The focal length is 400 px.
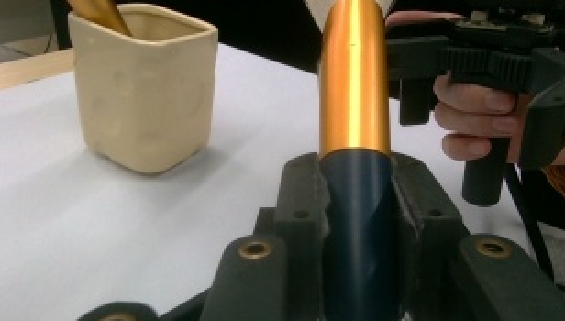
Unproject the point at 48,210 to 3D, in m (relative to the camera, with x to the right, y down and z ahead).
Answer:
(-0.154, 0.033, 0.275)

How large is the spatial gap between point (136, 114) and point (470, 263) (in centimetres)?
26.6

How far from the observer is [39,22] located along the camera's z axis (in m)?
1.612

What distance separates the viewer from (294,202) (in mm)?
76

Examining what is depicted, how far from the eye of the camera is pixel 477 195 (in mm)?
254

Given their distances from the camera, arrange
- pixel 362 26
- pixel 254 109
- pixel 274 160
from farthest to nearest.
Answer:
pixel 254 109 > pixel 274 160 > pixel 362 26

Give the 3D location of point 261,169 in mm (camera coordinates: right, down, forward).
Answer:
(-18, 8, 355)

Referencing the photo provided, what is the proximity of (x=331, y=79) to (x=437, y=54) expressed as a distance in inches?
5.32

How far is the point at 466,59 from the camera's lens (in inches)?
7.84

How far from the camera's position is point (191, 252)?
263 mm

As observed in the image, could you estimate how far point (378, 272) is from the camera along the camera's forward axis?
0.075 m

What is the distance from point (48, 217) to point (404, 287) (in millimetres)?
263

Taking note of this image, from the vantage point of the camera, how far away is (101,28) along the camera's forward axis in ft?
0.875

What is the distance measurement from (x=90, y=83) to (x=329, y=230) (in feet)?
0.864

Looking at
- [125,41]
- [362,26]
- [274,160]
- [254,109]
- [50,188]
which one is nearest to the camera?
[362,26]

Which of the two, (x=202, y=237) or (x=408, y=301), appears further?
(x=202, y=237)

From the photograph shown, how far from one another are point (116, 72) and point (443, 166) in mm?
324

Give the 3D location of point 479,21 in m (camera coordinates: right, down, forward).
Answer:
(0.109, -0.077, 0.212)

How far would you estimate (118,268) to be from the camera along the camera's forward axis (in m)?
0.243

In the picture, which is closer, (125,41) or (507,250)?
(507,250)

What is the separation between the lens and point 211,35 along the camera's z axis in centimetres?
30.5

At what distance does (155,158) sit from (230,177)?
62 millimetres

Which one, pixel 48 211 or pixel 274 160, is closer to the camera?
pixel 48 211
